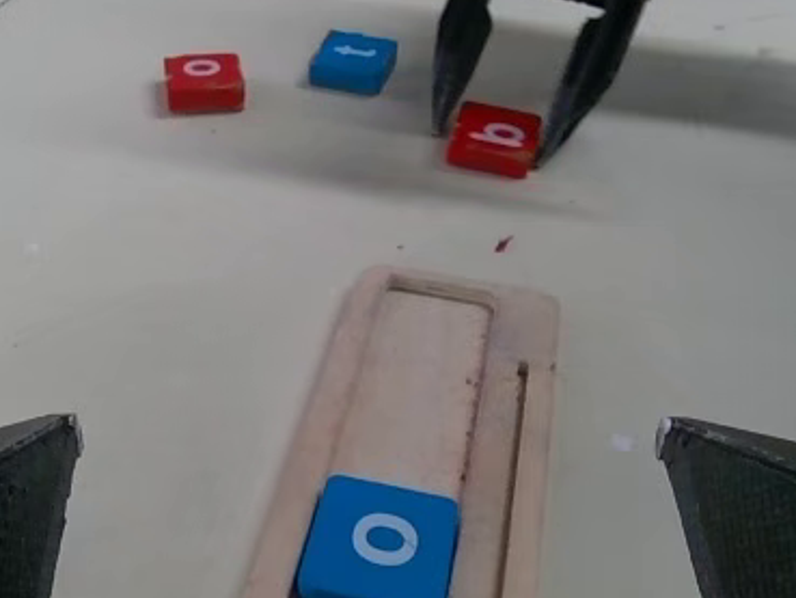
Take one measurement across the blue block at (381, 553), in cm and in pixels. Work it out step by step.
Physical span ≈ 3.1 cm
Edges: (308, 538), (449, 568)
Span in pixels = √((449 - 308)² + (568 - 538)²) = 144 px
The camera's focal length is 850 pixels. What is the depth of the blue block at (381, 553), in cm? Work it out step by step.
Depth = focal length × physical span / span in pixels = 850 × 3.1 / 144 = 18.3 cm
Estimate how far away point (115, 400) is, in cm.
22.5
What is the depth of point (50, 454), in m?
0.09
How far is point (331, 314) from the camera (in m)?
0.25
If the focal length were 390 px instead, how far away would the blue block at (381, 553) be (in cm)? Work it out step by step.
Depth = focal length × physical span / span in pixels = 390 × 3.1 / 144 = 8.4 cm
